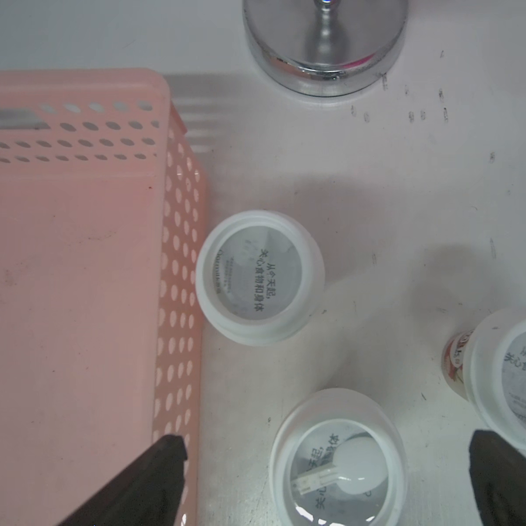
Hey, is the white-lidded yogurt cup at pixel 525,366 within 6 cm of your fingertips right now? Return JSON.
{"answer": false}
